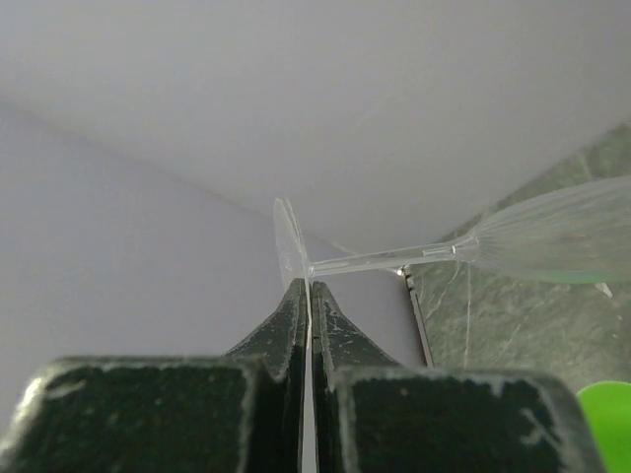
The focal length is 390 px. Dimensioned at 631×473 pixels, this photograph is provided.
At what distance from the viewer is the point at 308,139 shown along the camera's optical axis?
21.20 inches

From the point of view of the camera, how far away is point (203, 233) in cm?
53.6

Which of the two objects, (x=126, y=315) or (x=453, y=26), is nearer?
(x=126, y=315)

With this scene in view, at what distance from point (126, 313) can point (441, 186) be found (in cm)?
49.3

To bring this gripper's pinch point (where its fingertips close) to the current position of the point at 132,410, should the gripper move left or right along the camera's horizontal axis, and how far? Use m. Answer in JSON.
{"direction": "left", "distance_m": 0.016}

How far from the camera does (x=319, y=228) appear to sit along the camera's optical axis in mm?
689

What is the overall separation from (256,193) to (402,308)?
364 millimetres

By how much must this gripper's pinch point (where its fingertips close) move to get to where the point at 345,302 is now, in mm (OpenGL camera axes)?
(51, -88, -506)

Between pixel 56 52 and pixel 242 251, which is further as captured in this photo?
pixel 242 251

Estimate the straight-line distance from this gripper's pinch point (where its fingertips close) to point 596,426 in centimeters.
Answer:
35.9

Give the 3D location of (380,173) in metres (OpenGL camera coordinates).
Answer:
(0.102, 0.101, -0.599)

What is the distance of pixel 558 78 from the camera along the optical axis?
49.2 centimetres

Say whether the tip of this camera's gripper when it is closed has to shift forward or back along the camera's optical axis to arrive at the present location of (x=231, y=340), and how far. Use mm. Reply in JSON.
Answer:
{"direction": "forward", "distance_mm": 323}

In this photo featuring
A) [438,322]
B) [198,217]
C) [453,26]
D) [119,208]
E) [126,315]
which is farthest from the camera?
[438,322]

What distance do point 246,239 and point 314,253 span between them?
0.136 metres

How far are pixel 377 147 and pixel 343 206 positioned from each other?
0.127 meters

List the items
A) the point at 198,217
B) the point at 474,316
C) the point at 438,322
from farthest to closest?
the point at 438,322
the point at 474,316
the point at 198,217

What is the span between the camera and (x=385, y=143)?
55.6 centimetres

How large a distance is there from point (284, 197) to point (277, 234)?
0.061 m

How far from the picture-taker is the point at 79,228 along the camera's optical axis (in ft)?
1.398

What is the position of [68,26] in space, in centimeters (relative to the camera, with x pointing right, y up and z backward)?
(-26.0, 22.6, -40.4)

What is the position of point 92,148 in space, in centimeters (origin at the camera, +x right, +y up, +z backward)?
(-28.8, 11.8, -49.6)

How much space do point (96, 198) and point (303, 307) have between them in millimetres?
440

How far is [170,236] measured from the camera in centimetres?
49.7

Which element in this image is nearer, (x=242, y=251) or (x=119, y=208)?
(x=119, y=208)

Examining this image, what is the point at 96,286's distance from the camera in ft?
1.324

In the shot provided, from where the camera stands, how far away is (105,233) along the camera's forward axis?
17.45 inches
